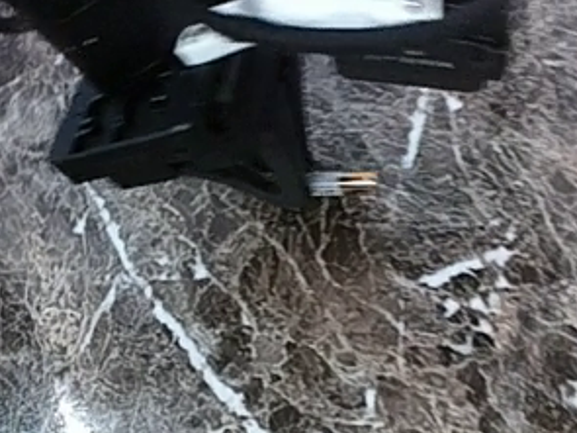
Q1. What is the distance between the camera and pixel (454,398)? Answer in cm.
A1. about 24.2 cm

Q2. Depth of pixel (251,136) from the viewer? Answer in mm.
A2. about 201 mm

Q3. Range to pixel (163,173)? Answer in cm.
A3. about 20.7 cm

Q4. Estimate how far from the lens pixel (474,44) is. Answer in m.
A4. about 0.176 m

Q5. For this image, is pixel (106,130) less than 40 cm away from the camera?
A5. yep

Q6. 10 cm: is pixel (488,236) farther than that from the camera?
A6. yep

